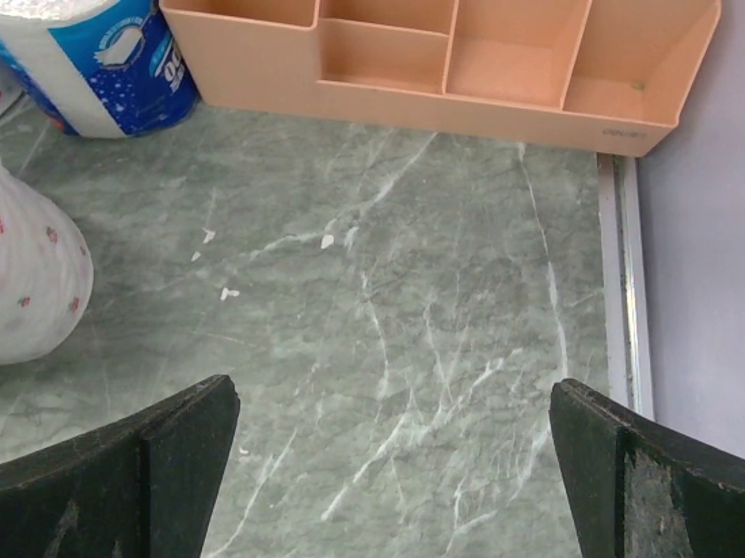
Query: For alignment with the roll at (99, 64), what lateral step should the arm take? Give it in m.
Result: left: 0.165 m
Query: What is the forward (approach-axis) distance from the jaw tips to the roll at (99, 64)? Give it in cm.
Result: 20.3 cm
